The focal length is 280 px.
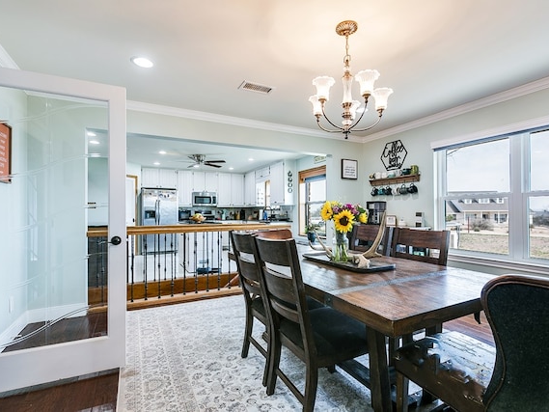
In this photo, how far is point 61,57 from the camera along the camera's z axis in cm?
244

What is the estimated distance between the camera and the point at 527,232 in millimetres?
2980

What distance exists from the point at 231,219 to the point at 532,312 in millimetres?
8636

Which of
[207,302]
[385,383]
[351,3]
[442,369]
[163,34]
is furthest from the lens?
[207,302]

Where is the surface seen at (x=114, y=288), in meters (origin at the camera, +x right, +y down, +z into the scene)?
(-1.13, 0.58, 2.02)

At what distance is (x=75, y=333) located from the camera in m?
2.10

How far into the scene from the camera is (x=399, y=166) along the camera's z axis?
4.33 metres

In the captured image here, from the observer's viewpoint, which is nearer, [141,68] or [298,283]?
[298,283]

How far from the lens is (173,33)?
2.09 metres

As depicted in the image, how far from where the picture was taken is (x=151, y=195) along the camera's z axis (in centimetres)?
730

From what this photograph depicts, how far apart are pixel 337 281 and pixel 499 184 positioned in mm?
2926

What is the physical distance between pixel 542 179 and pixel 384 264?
237 cm

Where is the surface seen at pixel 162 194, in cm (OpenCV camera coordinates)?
(-293, -30, 748)

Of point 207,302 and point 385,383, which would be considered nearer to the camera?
point 385,383

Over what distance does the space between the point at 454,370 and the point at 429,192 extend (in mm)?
3229

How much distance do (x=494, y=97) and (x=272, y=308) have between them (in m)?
3.41

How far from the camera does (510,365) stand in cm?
85

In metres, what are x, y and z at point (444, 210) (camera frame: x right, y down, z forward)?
(2.32, 0.07, 3.82)

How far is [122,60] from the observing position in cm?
247

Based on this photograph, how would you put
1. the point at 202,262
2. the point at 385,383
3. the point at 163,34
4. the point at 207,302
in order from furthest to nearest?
the point at 202,262, the point at 207,302, the point at 163,34, the point at 385,383

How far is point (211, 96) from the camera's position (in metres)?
3.25

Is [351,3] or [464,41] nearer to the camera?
[351,3]

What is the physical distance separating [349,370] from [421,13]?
7.45 feet
